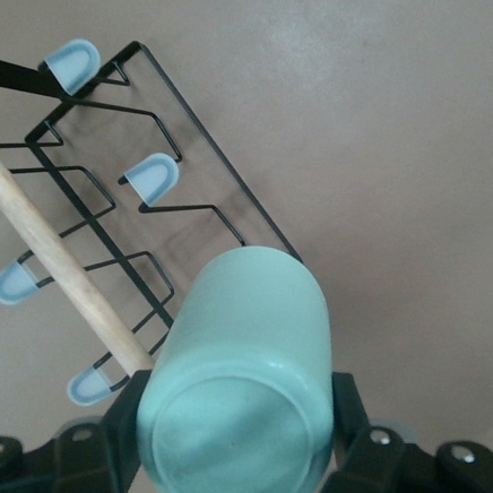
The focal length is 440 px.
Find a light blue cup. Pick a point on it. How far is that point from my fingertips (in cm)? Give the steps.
Where the fingertips would meet: at (246, 392), depth ≈ 16.4 cm
Light blue cup: at (235, 412), depth ≈ 11.4 cm
Ahead = object depth - fingertip depth = 11.4 - 16.4 = -5.0 cm
Right of the fingertips ≈ 0.0 cm
Down from the fingertips ≈ -1.3 cm
Total distance = √(ahead² + right² + down²) = √((-5.0)² + 0.0² + (-1.3)²) = 5.2 cm
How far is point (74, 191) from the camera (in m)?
0.39
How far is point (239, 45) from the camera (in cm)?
34.5
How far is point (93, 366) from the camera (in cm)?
24.5
